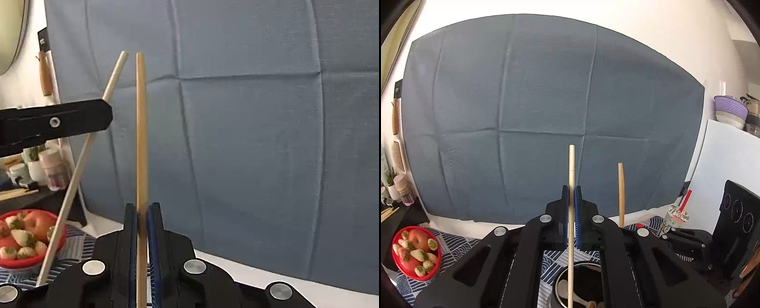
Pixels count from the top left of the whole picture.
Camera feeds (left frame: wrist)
whats closer to the camera the surface at (28, 232) or the surface at (303, 227) -> the surface at (303, 227)
Determine the distance from the surface at (24, 160) to the surface at (266, 276). Report lengths in centimeters. -> approx. 73.2 centimeters
I'm wondering how far the surface at (303, 227) is from the surface at (28, 232). Report lengths in centimeters. -> approx. 45.7 centimeters
Measure the surface at (105, 224) to the surface at (82, 63), straight line. Report lengths in centimeters. -> approx. 37.7 centimeters
How far does the surface at (307, 118) lie from the point of view of this shot? Report lengths in centimeters. -> approx. 31.8 centimeters
